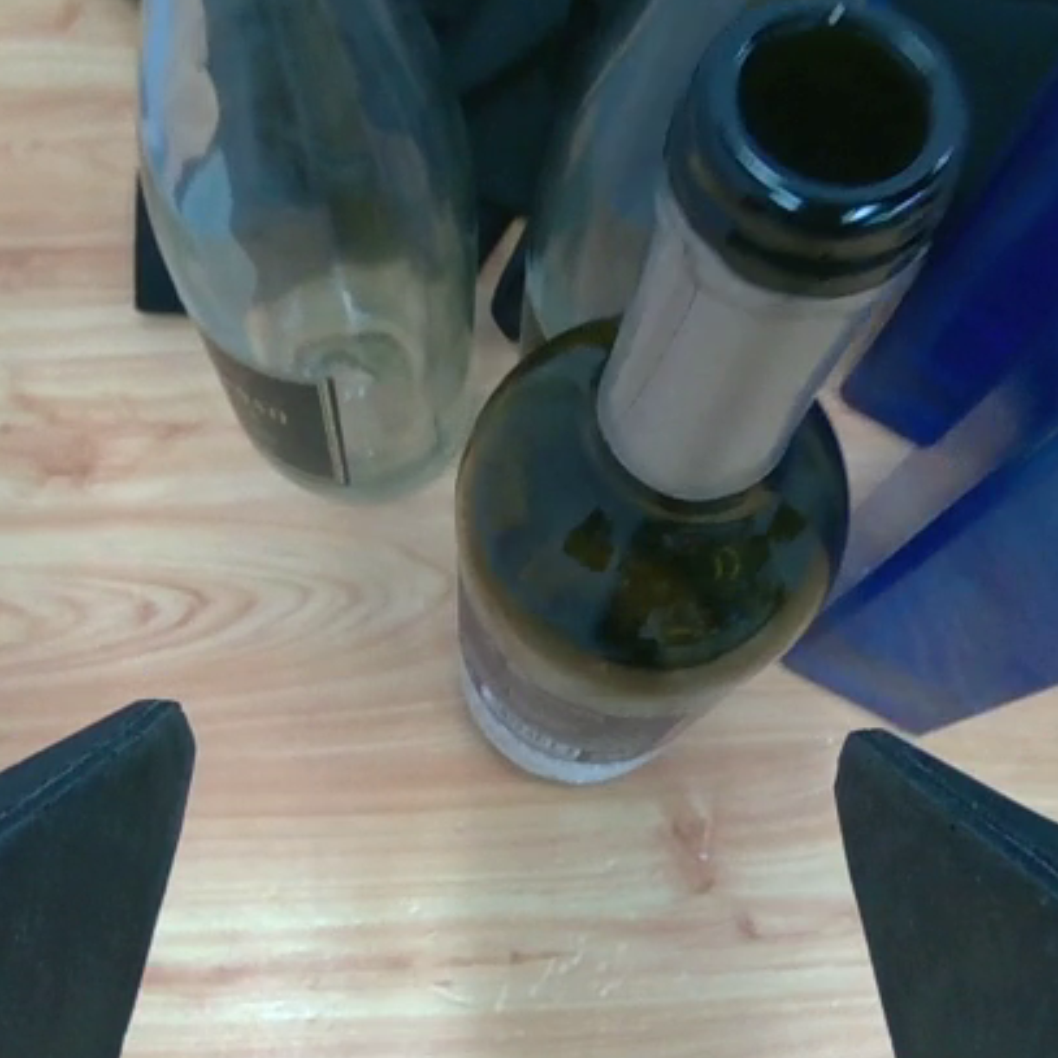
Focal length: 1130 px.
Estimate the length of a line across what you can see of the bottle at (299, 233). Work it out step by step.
Actual size ≈ 7.9 cm
Edges: (154, 233), (471, 233)
Size in pixels = 471 - 154 = 317 px
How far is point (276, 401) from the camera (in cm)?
31.2
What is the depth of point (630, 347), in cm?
14.3
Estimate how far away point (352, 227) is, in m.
0.25
